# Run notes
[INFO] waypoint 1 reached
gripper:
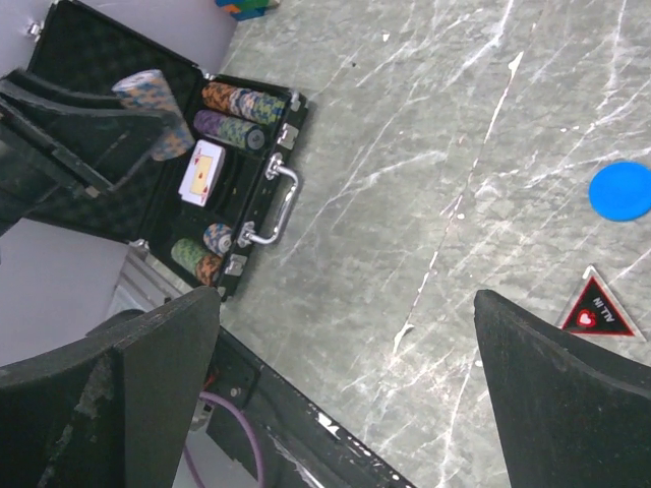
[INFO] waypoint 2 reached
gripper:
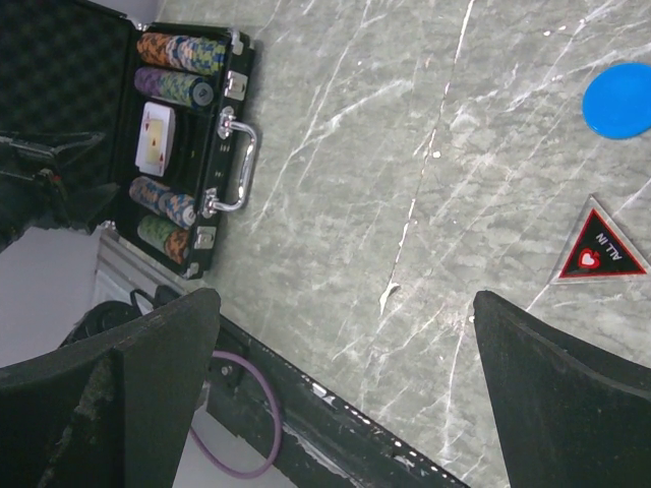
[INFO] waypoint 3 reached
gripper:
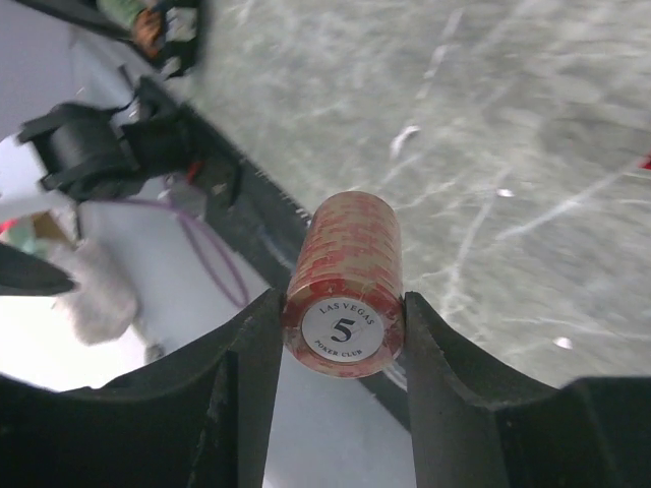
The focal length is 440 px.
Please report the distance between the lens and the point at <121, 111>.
60.7 cm
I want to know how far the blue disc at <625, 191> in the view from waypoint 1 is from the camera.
34.1 cm
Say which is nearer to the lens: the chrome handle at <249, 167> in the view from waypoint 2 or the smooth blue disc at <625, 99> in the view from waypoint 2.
the smooth blue disc
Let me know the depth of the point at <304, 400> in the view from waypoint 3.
54.0 cm
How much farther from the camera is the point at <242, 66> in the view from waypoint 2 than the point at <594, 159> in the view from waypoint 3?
27.6 cm
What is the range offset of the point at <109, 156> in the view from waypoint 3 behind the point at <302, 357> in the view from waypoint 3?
28.3 cm
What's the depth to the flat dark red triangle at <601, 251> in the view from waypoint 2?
29.2 cm
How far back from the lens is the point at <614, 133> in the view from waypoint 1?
35.8 cm
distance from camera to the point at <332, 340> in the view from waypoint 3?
13.8 cm
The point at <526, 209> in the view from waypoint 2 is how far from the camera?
32.6 cm
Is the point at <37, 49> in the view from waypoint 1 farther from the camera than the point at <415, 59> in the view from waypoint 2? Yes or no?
yes
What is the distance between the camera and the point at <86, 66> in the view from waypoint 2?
60.9 cm
